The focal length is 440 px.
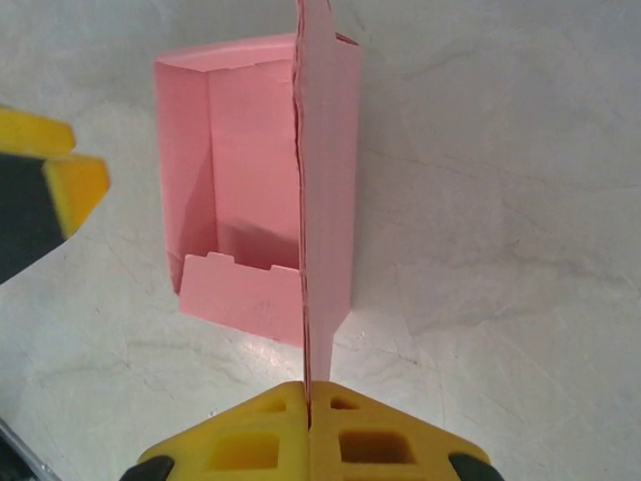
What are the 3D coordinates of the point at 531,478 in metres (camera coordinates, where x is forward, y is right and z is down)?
(0.235, 0.112, 0.126)

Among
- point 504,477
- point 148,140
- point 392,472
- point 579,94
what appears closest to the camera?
point 392,472

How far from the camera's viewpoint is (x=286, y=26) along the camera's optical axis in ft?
0.92

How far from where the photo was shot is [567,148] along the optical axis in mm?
222

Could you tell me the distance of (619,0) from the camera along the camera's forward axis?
0.692 ft

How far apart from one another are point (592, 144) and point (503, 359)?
0.385 ft

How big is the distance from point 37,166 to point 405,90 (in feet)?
0.62

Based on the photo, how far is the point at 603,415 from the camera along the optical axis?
22.1cm

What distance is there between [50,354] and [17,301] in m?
0.07

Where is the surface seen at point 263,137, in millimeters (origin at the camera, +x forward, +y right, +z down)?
(271, -35, -64)

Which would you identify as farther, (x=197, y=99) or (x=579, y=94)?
(x=197, y=99)

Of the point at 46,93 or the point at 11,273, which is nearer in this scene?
the point at 11,273

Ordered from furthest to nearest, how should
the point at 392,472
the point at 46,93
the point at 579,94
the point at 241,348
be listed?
1. the point at 46,93
2. the point at 241,348
3. the point at 579,94
4. the point at 392,472

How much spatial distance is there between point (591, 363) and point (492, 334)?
47mm

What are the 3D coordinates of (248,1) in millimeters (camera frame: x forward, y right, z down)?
(292, -49, -160)

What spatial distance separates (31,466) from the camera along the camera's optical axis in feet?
1.36

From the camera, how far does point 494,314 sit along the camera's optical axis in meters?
0.24

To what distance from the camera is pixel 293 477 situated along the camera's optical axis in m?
0.06

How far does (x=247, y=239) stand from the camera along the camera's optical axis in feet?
0.95

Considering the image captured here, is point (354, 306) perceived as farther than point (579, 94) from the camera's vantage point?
Yes

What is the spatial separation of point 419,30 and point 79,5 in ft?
0.96

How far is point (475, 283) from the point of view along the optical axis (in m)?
0.24

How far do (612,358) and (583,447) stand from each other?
0.05m
